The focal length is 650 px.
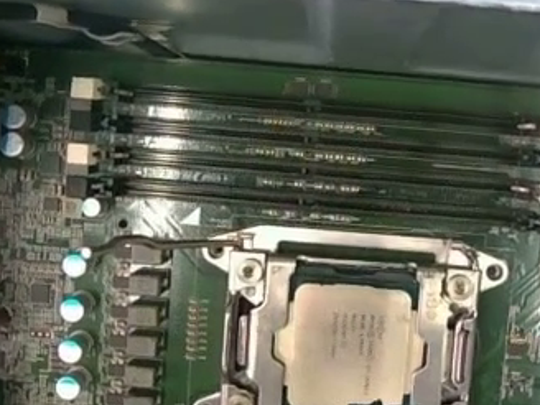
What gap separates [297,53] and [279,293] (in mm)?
79

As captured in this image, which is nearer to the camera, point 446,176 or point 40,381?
point 446,176

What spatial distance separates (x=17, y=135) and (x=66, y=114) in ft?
0.056

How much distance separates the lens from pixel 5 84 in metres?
0.230

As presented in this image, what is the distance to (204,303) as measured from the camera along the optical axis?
0.229 m

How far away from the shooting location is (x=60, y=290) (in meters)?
0.235

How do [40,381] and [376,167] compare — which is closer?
[376,167]

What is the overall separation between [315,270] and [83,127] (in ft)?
0.285

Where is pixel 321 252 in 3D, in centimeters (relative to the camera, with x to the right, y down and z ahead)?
(1.8, 1.7, 22.0)

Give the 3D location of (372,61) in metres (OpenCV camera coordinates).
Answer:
(0.031, -0.043, 0.194)

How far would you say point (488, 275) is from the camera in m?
0.219

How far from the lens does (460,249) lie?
0.215 metres

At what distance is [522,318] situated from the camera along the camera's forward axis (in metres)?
0.218

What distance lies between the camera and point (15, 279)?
9.28 inches

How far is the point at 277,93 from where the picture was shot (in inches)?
8.62

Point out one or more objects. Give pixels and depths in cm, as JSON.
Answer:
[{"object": "cpu", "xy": [349, 348], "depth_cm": 21.7}]

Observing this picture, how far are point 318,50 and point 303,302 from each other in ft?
0.269
